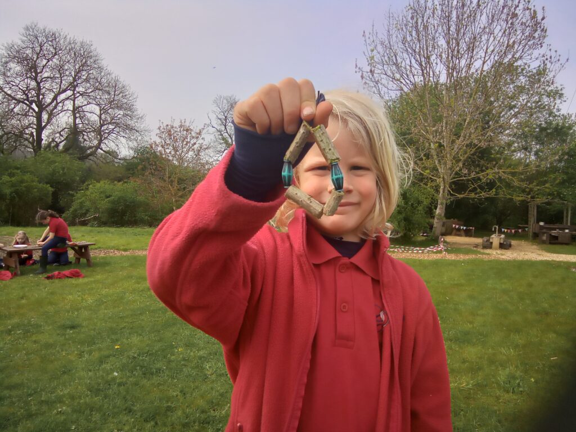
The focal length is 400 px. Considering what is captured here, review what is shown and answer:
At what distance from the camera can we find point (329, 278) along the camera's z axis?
179cm

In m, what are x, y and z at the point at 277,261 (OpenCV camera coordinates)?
(-0.05, 0.21, 1.79)

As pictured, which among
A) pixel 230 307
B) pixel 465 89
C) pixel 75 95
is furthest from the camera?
pixel 75 95

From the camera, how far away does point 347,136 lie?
5.84ft

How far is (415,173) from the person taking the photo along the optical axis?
73.8ft

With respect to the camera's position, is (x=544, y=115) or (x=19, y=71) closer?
(x=544, y=115)

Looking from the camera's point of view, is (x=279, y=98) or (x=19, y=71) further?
(x=19, y=71)

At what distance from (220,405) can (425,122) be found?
19813 mm

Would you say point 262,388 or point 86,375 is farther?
point 86,375

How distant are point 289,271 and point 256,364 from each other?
0.41m

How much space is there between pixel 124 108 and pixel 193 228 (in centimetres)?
3614

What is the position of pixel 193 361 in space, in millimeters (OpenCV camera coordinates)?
(-1377, 2133, 5797)

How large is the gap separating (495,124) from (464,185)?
8540mm

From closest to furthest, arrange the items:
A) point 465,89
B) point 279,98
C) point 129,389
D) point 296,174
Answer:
point 279,98 < point 296,174 < point 129,389 < point 465,89

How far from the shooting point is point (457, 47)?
63.5 feet

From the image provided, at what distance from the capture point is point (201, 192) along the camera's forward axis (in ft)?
4.43

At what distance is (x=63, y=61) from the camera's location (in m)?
28.5

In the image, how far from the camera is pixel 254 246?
1.77 m

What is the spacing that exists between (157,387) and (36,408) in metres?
1.30

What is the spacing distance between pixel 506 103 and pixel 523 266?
10.2m

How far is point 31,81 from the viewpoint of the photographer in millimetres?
28797

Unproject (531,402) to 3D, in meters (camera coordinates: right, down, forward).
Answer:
(0.52, 0.40, 0.84)

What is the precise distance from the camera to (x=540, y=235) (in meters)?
23.2
